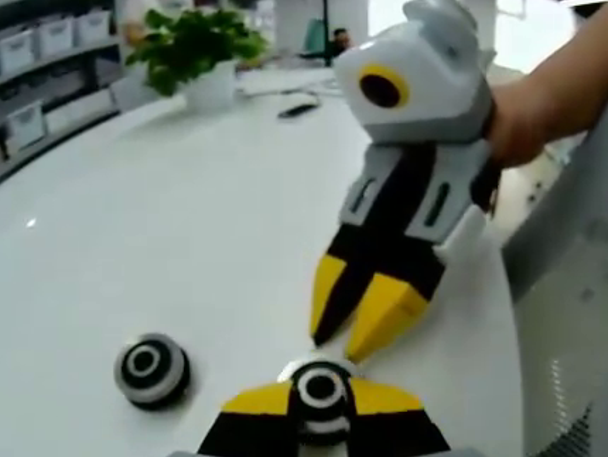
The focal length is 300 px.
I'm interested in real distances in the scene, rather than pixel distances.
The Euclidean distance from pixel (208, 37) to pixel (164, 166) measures 15.8 in.
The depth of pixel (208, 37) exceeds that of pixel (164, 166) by 6.9 in.
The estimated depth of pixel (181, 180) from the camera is 14.1 in.
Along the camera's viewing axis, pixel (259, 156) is 15.8 in out.
